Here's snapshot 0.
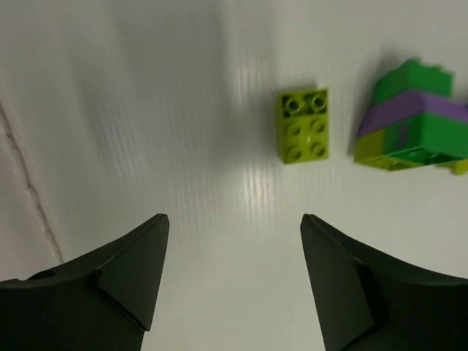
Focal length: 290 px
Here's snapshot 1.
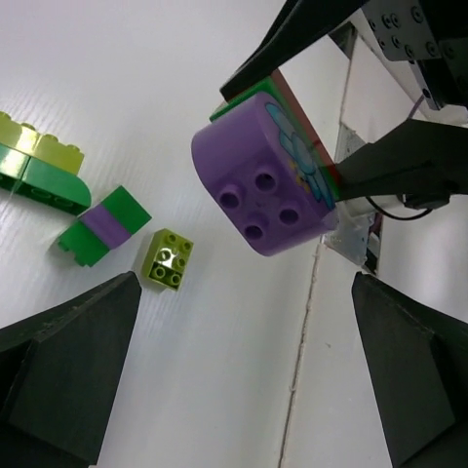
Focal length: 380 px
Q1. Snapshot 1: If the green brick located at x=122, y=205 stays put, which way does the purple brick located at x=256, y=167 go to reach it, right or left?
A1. Left.

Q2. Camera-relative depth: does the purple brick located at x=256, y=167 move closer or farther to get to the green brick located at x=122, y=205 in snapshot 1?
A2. Farther.

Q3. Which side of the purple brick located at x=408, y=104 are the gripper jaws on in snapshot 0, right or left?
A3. Left.

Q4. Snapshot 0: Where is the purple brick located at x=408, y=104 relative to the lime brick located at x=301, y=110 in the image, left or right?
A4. Right.

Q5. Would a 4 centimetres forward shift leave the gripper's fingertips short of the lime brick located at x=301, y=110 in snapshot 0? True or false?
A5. True.

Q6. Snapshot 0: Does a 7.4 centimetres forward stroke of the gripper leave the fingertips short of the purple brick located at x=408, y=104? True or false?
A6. False.

